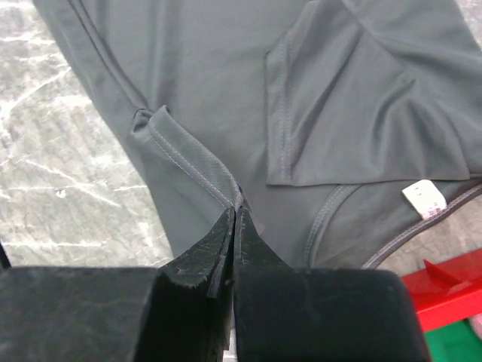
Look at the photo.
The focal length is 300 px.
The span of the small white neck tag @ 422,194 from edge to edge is 2.4 cm.
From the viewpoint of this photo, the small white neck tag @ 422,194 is 23.7 cm away.
